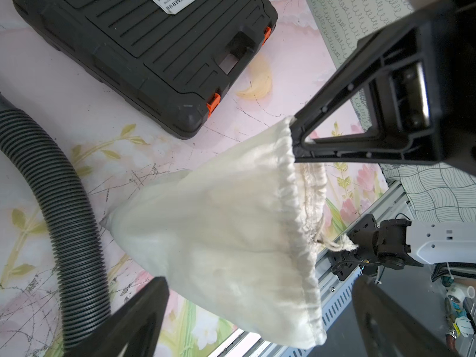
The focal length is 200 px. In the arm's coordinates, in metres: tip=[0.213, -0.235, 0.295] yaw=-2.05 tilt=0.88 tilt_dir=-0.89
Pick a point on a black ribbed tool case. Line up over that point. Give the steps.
Black ribbed tool case: pixel (157, 55)
Spot straight below the gripper: (186, 256)
Error right in the picture ≈ -0.083 m
Error up in the picture ≈ 0.276 m
Picture right, in the arm's axes = (cos(yaw), sin(yaw)) = (cos(-2.05), sin(-2.05)) = (-0.461, -0.887)
Picture up, in the arm's axes = (-sin(yaw), cos(yaw)) = (0.887, -0.461)
Move = error right × picture right + error up × picture up = -0.083 × (-0.461, -0.887) + 0.276 × (0.887, -0.461) = (0.283, -0.054) m
Target = tip + move = (0.213, -0.235) + (0.283, -0.054) = (0.496, -0.289) m
Length of the move = √(0.283² + (-0.054)²) = 0.288 m
Lined up before the move (within 0.02 m)? 0.288 ≥ 0.02, so no
